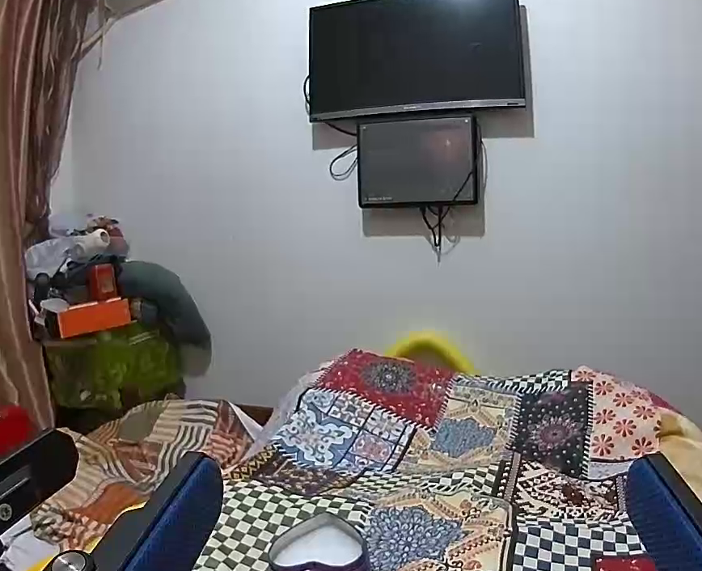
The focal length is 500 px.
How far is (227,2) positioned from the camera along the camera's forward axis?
5.884 feet

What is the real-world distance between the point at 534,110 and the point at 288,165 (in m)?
0.88

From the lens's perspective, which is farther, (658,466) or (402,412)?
(402,412)

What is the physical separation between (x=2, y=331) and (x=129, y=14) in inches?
59.68

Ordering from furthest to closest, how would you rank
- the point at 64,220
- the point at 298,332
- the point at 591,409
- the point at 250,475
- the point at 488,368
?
the point at 64,220 > the point at 298,332 > the point at 488,368 > the point at 591,409 > the point at 250,475

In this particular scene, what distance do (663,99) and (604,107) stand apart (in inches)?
8.43

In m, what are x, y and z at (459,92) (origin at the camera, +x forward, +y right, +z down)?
(1.486, 0.330, -0.620)

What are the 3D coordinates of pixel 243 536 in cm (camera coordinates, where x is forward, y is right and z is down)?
(50.6, -13.0, 27.8)

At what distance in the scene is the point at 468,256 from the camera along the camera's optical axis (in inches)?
63.96

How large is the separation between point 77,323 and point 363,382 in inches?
46.03

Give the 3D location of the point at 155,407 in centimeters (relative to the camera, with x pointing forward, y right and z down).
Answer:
(135.4, -57.8, 34.1)

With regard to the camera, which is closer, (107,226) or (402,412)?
(402,412)

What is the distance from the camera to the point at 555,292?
1546 mm

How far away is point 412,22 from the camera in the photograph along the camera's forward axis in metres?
1.50

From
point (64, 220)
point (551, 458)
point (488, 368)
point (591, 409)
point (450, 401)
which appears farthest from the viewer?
point (64, 220)

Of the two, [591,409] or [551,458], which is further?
[591,409]

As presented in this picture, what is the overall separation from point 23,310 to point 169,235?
0.70 metres

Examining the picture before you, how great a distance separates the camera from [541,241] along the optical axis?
1536mm

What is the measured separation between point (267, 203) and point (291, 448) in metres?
1.24

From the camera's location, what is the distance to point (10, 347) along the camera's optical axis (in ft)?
5.40

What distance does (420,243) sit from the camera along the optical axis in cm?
167.2

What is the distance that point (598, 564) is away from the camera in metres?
0.41

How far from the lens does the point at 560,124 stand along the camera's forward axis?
1.46 meters
